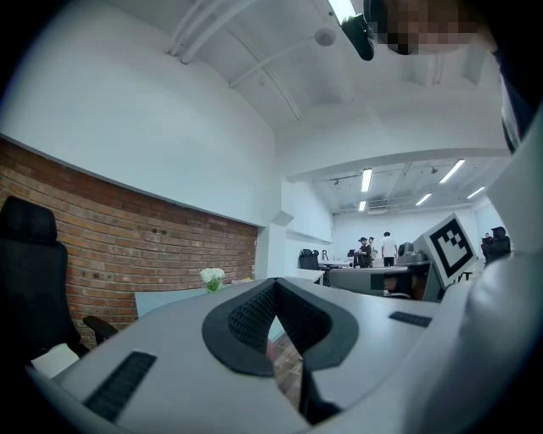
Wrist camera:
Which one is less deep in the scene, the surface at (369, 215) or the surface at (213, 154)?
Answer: the surface at (213, 154)
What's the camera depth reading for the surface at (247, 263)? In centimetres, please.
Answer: about 145.7 cm
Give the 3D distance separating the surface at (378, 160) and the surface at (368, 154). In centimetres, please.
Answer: about 15.8 cm
